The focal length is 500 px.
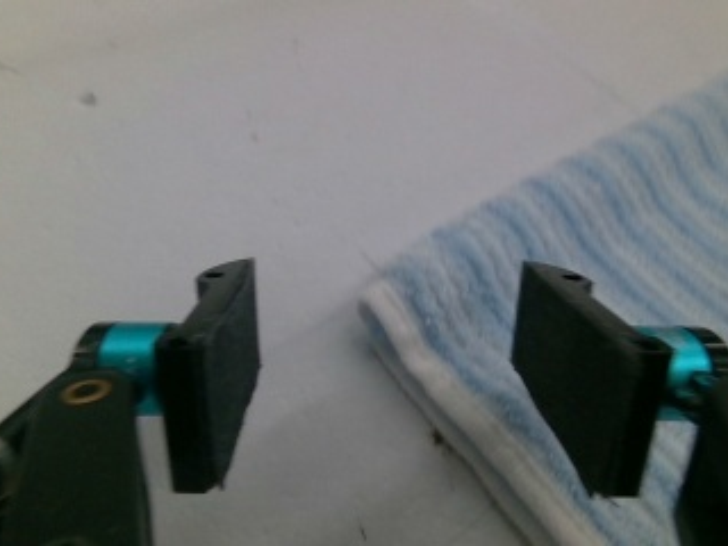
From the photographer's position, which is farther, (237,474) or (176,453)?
(237,474)

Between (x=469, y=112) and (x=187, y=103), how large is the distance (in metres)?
0.106

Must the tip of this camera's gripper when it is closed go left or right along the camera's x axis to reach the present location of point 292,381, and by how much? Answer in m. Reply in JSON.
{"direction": "left", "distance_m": 0.021}

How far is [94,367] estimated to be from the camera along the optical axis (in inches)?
2.75

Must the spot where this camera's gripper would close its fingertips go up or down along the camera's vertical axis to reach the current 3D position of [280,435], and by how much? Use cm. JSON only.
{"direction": "down", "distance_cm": 2.9}

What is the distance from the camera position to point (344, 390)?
0.393 ft

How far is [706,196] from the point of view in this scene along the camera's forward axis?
18.2 centimetres

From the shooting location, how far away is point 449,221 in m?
0.158

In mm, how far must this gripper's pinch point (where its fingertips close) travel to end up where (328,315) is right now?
22

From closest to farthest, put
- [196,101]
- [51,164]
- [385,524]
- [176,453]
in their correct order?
1. [176,453]
2. [385,524]
3. [51,164]
4. [196,101]

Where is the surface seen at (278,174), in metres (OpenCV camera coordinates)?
(-0.028, -0.032, 0.158)

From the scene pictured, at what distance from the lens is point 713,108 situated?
19.5 centimetres

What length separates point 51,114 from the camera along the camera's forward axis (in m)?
0.157

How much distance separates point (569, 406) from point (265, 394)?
0.066 m

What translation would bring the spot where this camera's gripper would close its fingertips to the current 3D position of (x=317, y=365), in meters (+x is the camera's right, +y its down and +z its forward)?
(-0.015, 0.015, 0.008)

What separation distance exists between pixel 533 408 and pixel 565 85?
0.514 feet

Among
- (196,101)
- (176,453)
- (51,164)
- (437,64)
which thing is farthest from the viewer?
(437,64)

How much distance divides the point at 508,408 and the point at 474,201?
71 mm

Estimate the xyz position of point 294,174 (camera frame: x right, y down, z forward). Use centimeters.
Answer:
(-2.3, -3.2, 15.9)

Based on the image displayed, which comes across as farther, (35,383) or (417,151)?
(417,151)

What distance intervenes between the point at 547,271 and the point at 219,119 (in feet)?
0.406

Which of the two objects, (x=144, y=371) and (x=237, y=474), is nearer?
(x=144, y=371)

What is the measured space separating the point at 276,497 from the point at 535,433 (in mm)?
63

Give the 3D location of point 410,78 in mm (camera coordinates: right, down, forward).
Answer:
(19, -79, 201)

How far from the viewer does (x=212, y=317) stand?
74 mm

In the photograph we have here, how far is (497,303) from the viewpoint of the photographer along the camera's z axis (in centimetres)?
13.0

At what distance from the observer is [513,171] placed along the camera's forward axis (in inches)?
6.97
